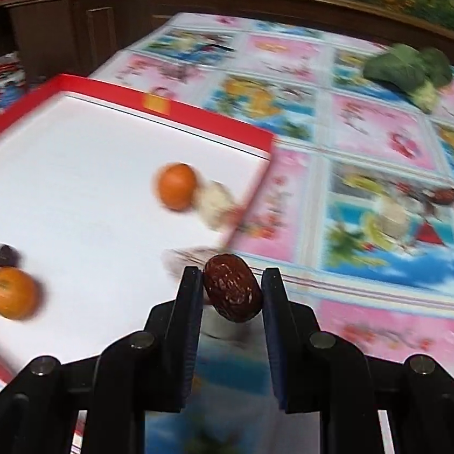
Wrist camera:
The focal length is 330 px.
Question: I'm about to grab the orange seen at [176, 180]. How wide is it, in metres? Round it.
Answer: 0.03 m

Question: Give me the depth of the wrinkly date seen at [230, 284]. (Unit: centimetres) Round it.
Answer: 12 cm

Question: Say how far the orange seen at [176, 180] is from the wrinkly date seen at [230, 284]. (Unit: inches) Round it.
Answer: 5 in

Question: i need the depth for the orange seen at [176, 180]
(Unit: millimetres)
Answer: 226 mm

